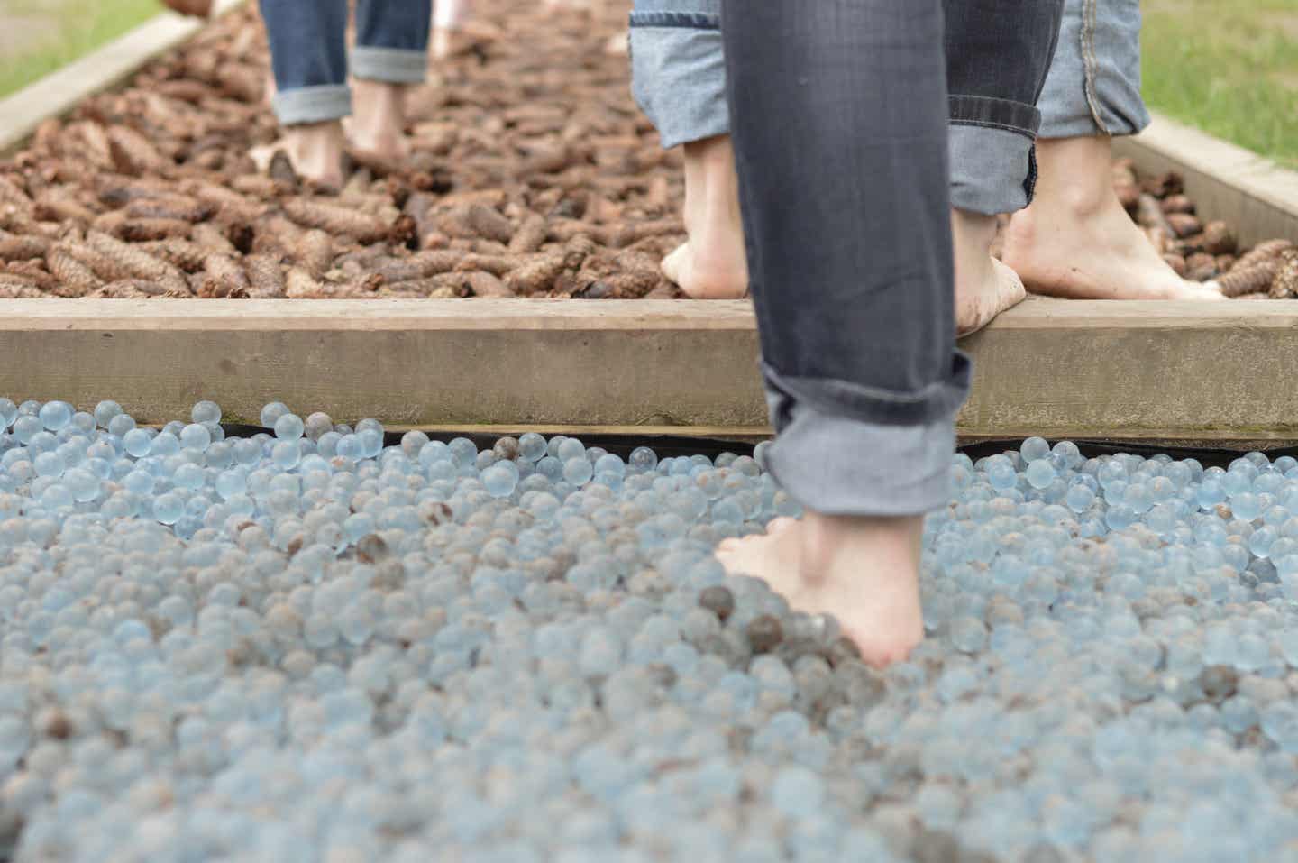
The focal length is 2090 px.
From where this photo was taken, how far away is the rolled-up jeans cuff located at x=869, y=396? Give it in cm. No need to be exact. around 151 cm
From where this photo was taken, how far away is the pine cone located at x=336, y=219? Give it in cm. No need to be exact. around 244 cm
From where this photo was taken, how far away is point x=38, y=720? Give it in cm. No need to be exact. around 150 cm
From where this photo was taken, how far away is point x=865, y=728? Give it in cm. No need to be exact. around 154 cm
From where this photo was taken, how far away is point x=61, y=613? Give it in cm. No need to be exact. around 162 cm
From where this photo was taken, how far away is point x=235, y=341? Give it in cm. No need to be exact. around 197 cm
